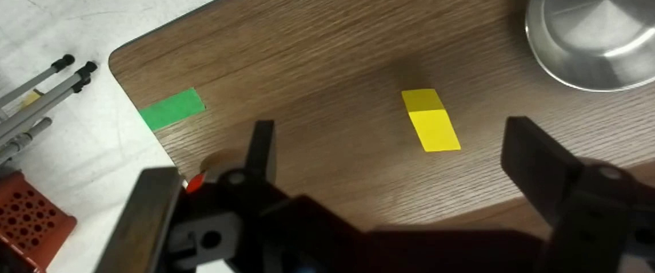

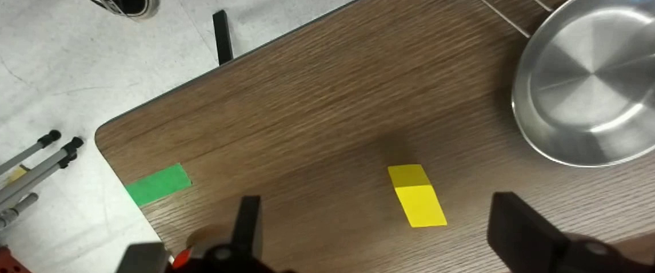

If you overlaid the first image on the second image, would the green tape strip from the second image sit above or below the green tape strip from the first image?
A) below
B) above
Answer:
A) below
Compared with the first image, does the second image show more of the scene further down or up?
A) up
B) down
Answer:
A) up
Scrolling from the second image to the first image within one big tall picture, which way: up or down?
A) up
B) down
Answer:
B) down
